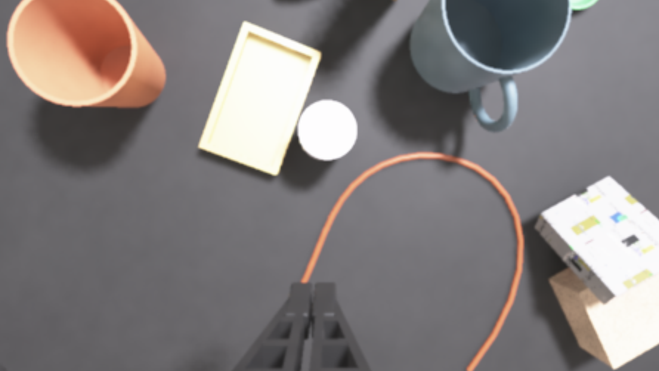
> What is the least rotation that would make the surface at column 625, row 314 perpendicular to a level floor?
90°
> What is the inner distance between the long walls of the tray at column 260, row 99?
6.1 centimetres
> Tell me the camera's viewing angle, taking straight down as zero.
5°
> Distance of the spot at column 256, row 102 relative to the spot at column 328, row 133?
8.7 centimetres
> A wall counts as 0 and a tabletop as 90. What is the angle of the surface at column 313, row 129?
90°
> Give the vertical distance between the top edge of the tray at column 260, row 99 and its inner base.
1.0 centimetres
